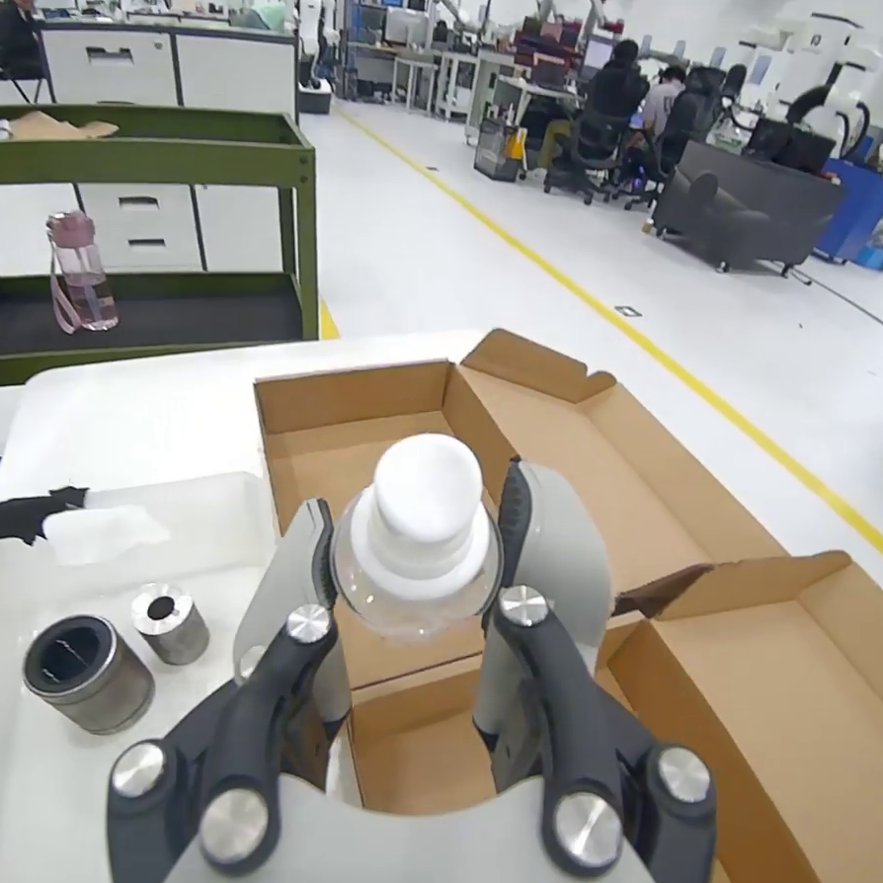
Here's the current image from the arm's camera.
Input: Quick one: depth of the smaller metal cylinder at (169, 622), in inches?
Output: about 12.0 in
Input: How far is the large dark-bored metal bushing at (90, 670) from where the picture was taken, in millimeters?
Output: about 260 mm
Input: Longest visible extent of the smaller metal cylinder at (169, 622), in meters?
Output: about 0.062 m
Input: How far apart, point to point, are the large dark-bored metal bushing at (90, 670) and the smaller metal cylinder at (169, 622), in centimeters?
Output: about 5.2 cm
